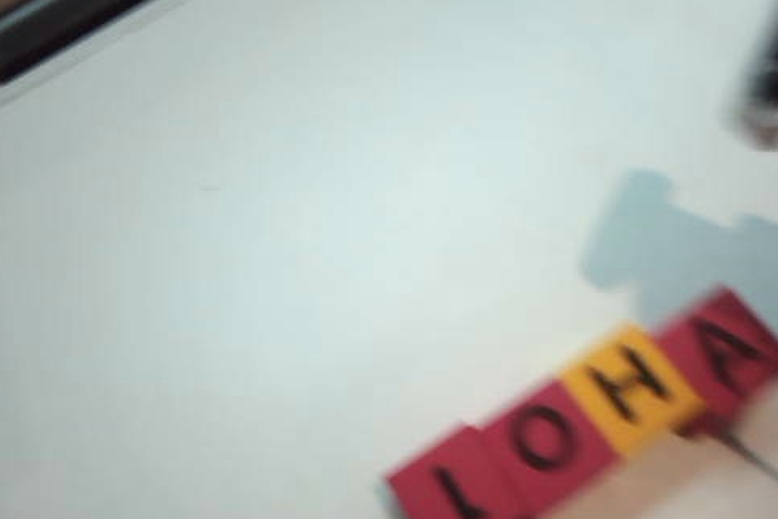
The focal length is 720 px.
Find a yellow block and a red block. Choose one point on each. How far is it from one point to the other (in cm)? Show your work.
Yellow block: at (631, 390), depth: about 36.2 cm
Red block: at (453, 494), depth: about 35.3 cm
Difference across the image: about 10.2 cm
Depth difference = 36.2 - 35.3 = 0.9 cm
Distance = sqrt(difference across the image^2 + depth difference^2) = sqrt(10.2^2 + 0.9^2) = 10.2 cm
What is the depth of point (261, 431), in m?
0.428
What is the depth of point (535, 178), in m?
0.467
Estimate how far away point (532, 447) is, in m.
0.356
